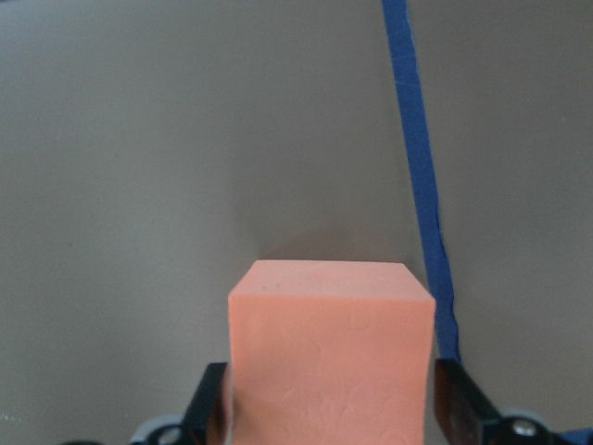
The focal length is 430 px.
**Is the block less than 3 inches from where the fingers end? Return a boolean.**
True

